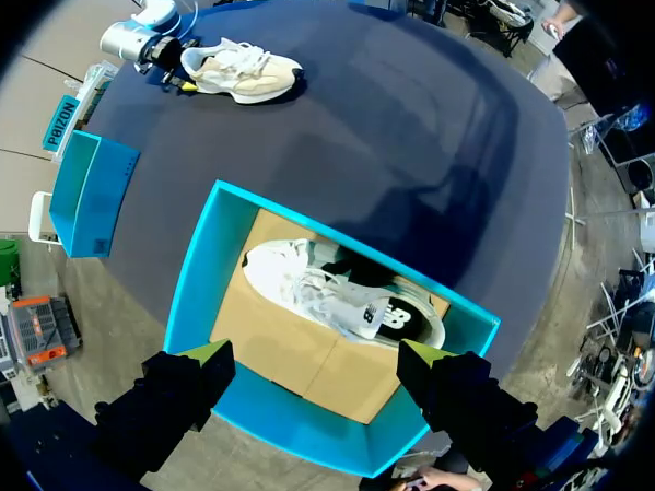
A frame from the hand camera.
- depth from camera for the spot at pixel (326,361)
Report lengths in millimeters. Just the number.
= 357
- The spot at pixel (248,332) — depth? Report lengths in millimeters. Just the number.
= 370
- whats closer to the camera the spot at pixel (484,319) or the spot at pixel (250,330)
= spot at pixel (484,319)
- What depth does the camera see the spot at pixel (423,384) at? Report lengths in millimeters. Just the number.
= 70
